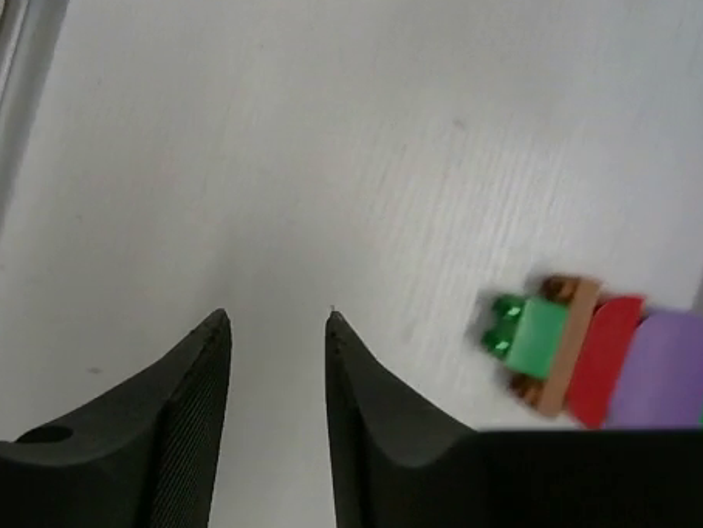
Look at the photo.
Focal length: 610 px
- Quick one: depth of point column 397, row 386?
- 10.0 centimetres
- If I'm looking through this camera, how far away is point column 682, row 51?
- 30.0 centimetres
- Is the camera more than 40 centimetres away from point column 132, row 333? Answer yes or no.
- no
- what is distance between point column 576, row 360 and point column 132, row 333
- 20.6 centimetres
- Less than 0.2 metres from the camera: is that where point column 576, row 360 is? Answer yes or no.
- no
